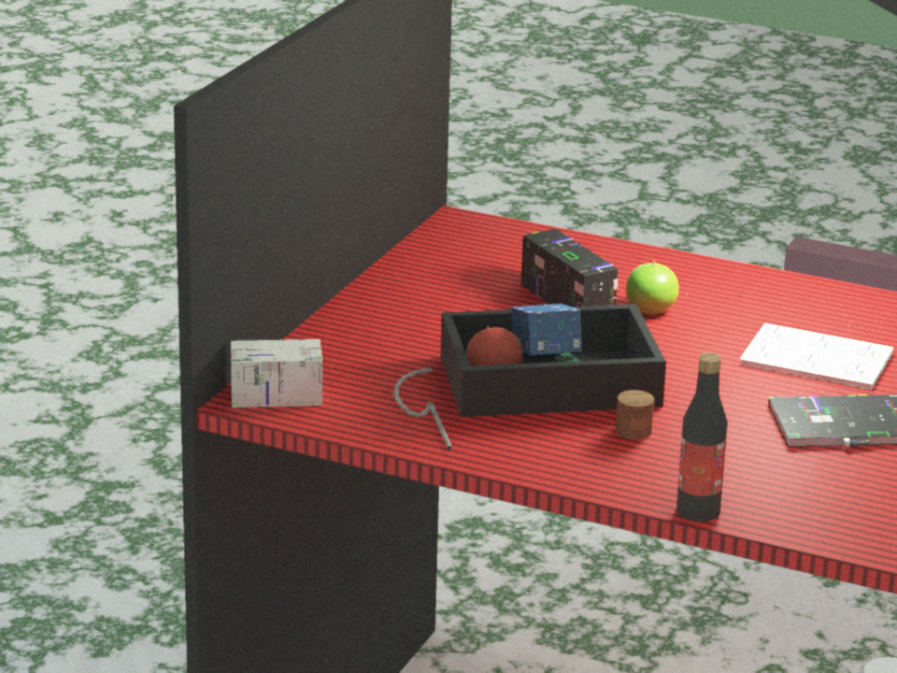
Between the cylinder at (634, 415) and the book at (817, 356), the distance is 0.40 meters.
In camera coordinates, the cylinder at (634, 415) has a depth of 3.52 meters.
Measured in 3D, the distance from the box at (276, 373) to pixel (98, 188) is 3.19 meters.
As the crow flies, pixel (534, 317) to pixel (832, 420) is 0.45 meters.
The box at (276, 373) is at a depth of 3.58 meters.
